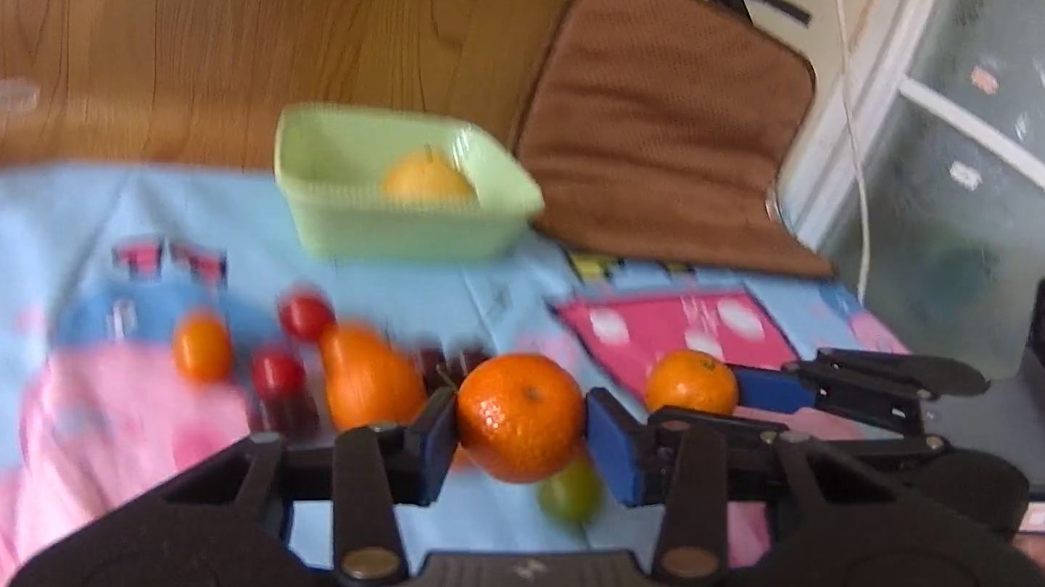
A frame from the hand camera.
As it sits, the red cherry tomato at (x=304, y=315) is 1 inch tall.
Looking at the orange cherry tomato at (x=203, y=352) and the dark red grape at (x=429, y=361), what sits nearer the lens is the orange cherry tomato.
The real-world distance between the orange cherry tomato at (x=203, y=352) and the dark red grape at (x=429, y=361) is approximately 4 inches.
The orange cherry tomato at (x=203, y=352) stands 1 inch high.
